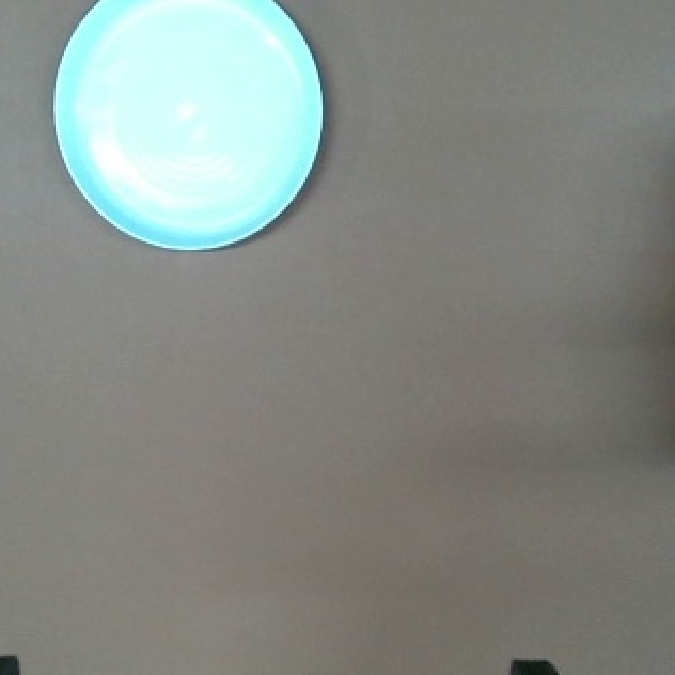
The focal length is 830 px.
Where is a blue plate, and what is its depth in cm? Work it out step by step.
Location: (189, 110)
Opposite edges: (54, 110), (323, 110)
Size in pixels = 323 - 54 = 269 px
True size: about 18.6 cm
Distance = focal length * true size / size in pixels = 830 * 18.6 / 269 = 57.4 cm
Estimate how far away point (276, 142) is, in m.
0.58
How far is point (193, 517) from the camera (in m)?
0.64
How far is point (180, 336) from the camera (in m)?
0.61
